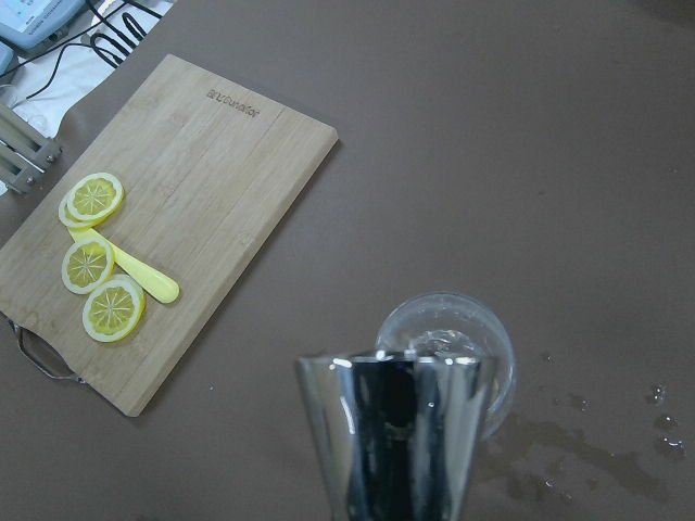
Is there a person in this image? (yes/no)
No.

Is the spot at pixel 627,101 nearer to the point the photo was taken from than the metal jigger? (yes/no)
No.

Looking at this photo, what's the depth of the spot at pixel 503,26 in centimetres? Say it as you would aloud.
Fifty-three centimetres.

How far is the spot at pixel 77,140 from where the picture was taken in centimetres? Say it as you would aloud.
Fifty-seven centimetres.

